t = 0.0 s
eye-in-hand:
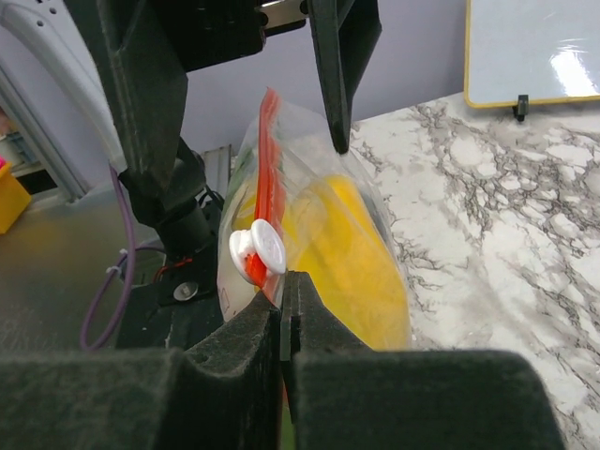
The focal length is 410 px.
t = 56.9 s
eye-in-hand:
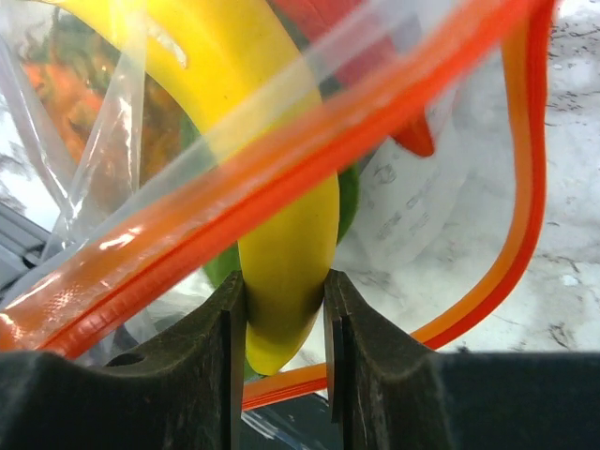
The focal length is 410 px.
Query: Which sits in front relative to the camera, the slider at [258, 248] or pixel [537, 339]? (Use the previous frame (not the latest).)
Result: The slider at [258, 248]
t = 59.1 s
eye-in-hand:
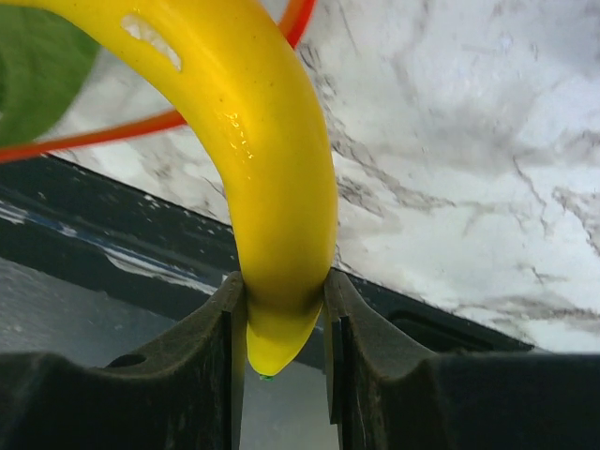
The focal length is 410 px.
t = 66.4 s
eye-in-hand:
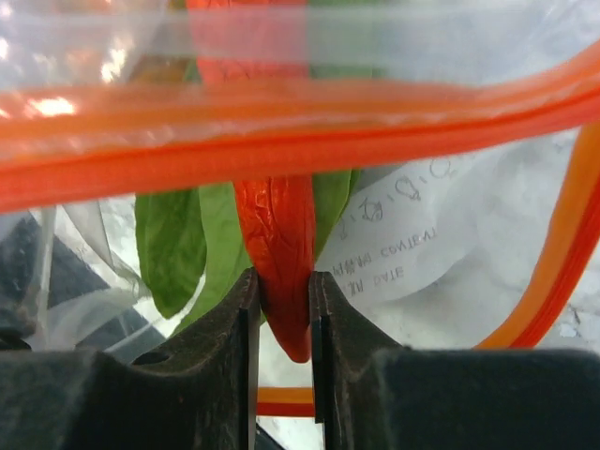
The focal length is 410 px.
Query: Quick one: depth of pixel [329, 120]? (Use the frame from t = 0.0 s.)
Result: ~11.5cm
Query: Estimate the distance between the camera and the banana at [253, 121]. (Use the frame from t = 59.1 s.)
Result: ~9.9cm
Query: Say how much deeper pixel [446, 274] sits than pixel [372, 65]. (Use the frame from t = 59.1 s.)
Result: ~7.9cm
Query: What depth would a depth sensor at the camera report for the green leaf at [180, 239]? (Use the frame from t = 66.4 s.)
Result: ~18.5cm
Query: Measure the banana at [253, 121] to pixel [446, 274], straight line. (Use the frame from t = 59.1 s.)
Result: ~20.8cm
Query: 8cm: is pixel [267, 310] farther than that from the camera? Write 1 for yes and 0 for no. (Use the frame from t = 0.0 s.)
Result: 1
